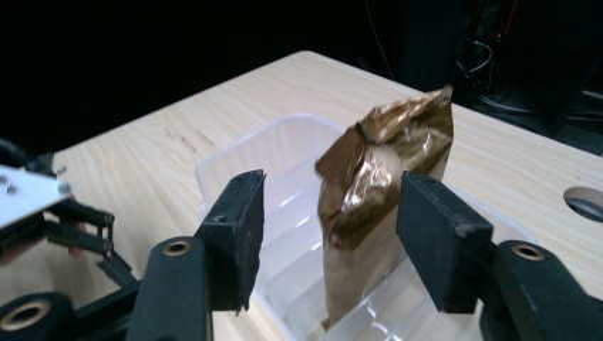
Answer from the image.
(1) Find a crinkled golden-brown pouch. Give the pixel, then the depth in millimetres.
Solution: 384,206, 135 mm
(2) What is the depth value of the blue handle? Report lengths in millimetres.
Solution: blue handle not visible
